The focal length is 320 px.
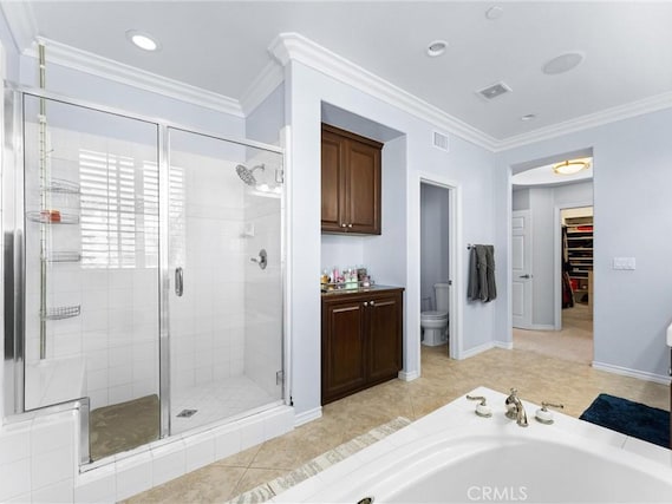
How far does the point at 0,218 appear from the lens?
151cm

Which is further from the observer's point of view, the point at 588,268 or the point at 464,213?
the point at 588,268

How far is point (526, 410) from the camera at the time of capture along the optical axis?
4.88 feet

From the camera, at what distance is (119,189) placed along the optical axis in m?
2.43

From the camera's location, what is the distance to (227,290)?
2732mm

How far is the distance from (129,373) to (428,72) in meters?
3.29

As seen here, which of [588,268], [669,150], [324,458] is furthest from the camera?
[588,268]

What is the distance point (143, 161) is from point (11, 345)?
1.42 m

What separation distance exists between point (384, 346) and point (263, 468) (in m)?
1.40

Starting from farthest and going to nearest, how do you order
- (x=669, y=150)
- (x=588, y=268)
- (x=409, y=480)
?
(x=588, y=268) > (x=669, y=150) > (x=409, y=480)

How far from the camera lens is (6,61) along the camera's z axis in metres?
1.79

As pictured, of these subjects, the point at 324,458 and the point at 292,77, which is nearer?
the point at 324,458

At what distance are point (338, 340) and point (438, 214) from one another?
2.80m

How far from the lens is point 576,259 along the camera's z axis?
7122mm

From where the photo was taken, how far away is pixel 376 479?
115 centimetres

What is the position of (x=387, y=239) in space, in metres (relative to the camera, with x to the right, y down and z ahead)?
(0.54, -0.13, 3.18)

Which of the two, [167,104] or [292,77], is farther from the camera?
[167,104]

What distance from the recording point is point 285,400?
7.34 ft

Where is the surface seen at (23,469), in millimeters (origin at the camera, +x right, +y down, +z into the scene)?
(-1332, 929, 1427)

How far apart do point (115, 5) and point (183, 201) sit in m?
1.18

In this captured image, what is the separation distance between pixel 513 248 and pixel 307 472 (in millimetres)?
5005

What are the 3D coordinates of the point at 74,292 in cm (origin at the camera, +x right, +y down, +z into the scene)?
(-182, 28, 232)

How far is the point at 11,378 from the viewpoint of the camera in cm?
154
